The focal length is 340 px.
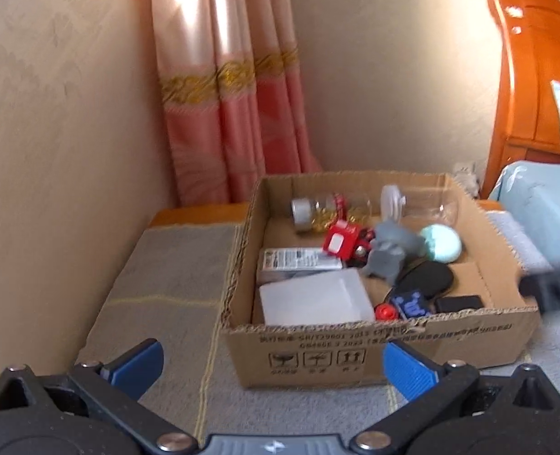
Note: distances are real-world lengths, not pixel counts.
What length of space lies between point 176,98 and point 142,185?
0.502 ft

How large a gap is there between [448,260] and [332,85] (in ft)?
2.765

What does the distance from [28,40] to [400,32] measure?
1023mm

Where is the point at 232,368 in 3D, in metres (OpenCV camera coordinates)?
(-0.041, 0.119, 0.267)

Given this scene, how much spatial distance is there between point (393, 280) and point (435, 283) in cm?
4.2

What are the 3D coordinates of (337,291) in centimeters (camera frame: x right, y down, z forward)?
(4.5, 5.0, 25.8)

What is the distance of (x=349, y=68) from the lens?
3.224 ft

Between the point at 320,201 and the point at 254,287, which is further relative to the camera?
the point at 320,201

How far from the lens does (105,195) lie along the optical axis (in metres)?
0.382

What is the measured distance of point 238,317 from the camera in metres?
0.241

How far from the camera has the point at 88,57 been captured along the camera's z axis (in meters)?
0.324

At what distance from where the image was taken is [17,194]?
0.762 ft

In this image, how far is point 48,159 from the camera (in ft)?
0.902

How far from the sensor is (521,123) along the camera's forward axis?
831 millimetres

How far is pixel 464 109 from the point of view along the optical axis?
1019 millimetres

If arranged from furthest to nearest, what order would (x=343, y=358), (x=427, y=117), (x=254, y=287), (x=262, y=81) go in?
1. (x=427, y=117)
2. (x=262, y=81)
3. (x=254, y=287)
4. (x=343, y=358)

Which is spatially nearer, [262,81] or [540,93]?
[262,81]

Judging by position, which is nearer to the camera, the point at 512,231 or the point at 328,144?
the point at 512,231

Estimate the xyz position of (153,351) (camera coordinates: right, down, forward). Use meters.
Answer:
(-0.050, 0.048, 0.119)

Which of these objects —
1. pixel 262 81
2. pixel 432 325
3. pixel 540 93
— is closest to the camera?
pixel 432 325

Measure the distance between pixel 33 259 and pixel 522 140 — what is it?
1.210 metres

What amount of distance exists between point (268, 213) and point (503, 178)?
2.943ft

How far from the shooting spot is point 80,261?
0.322 meters
